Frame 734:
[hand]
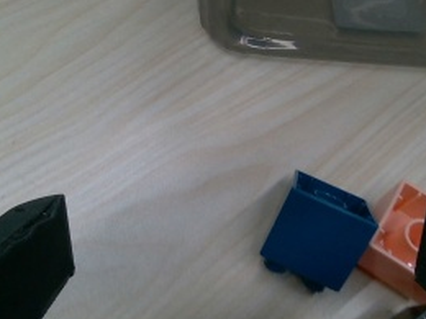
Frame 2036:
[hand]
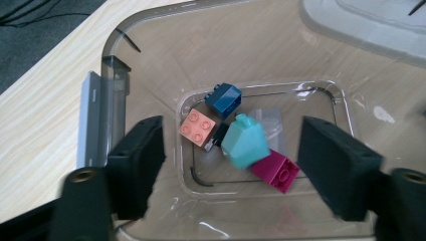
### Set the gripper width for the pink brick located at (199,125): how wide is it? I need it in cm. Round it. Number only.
3

